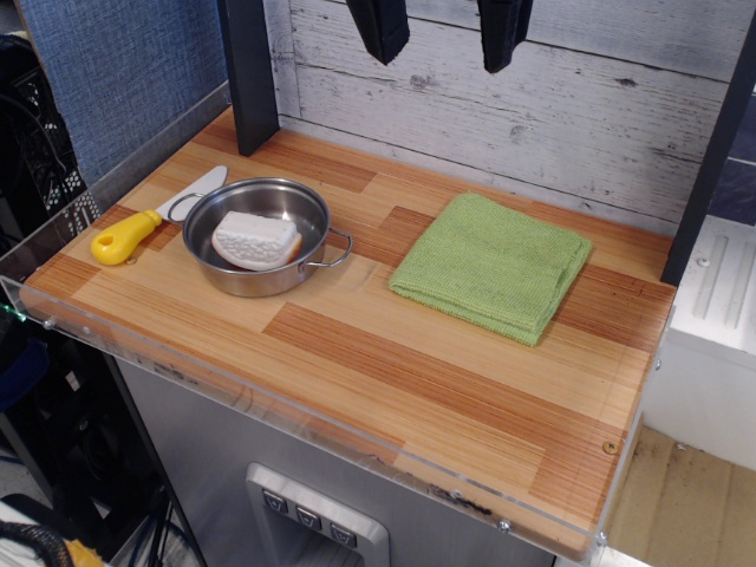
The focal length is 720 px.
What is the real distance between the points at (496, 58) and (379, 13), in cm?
5.8
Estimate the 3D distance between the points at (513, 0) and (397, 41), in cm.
7.3
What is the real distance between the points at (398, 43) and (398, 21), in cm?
1.0
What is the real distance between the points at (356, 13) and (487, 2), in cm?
6.3
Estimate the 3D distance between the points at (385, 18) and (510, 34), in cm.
6.3
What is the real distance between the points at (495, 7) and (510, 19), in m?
0.008
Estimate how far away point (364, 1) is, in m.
0.312
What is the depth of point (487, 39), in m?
0.300
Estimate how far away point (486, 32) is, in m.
0.297
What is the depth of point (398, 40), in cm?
34.1
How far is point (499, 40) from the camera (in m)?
0.297
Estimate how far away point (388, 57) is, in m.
0.336
